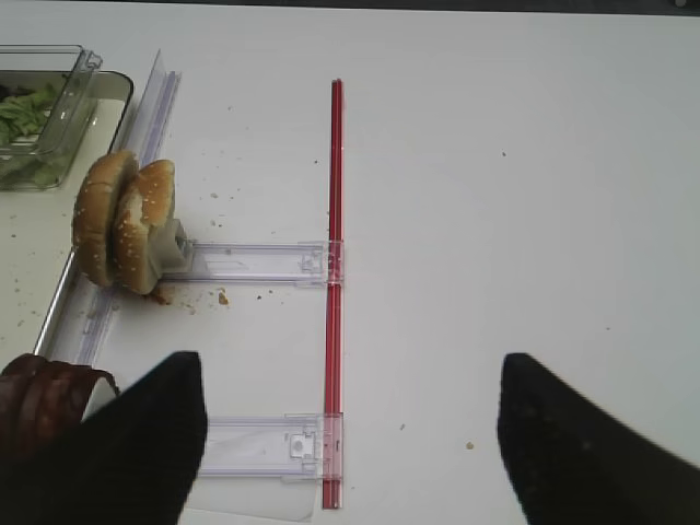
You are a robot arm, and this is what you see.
How far does the red strip sit to either side of the jaws? [m]
It's 0.011 metres to the left.
how far forward along the gripper's axis is the red strip relative to the finger tips
[m]
Close to 0.140 metres.
